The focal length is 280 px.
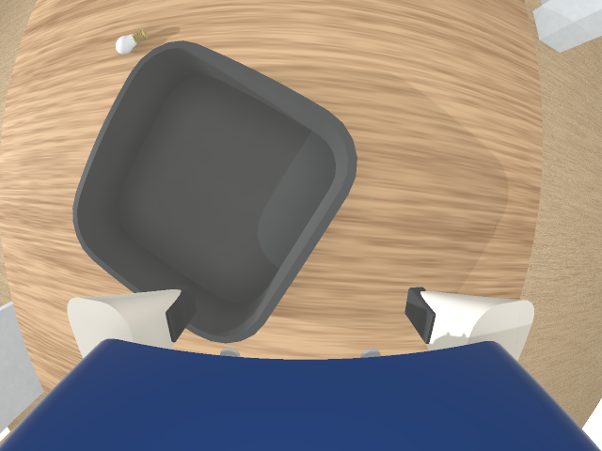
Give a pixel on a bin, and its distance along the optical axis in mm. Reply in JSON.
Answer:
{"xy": [212, 186], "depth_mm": 258}

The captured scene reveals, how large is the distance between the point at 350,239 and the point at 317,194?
0.181ft

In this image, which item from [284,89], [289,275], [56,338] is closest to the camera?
[284,89]

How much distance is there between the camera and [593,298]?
132.4 centimetres

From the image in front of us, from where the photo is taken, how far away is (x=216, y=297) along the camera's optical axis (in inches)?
10.75

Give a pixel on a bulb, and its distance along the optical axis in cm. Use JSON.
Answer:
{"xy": [130, 41], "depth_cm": 21.8}

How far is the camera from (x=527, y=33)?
0.225 meters

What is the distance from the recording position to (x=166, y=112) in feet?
0.806

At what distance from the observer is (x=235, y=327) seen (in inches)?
8.79

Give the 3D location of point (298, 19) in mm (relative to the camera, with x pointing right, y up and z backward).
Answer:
(-2, 215, -233)

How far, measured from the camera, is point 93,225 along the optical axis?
0.217 m

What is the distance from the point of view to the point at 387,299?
0.280 meters

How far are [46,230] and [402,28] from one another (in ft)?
1.676

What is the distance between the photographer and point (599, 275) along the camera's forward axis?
1.294m

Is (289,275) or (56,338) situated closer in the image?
(289,275)

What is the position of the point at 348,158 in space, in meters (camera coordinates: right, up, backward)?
(0.033, 0.047, -0.188)

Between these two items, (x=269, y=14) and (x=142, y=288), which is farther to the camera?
(x=269, y=14)

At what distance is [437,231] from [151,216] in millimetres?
301

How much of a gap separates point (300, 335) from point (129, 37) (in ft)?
1.265
